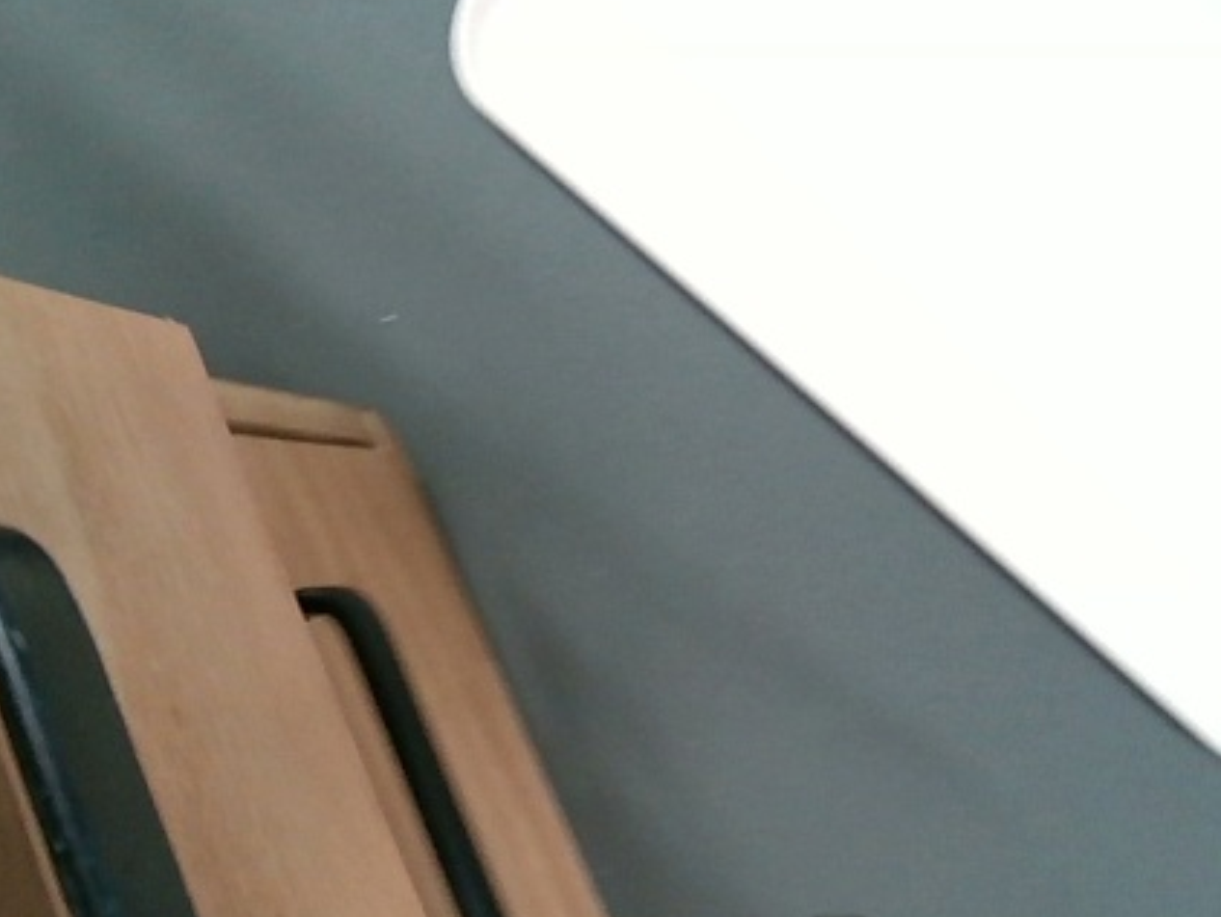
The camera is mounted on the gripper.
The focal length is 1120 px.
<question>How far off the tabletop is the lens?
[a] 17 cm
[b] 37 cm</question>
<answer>b</answer>
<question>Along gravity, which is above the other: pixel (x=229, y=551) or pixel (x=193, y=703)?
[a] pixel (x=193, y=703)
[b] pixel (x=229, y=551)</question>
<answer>a</answer>
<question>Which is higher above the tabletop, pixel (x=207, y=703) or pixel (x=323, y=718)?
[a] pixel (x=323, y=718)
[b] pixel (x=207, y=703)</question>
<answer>b</answer>
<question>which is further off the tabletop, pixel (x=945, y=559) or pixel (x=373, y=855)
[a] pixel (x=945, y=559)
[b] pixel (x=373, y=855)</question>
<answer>b</answer>
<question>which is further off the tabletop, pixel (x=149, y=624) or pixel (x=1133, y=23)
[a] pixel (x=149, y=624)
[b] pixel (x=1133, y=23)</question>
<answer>a</answer>
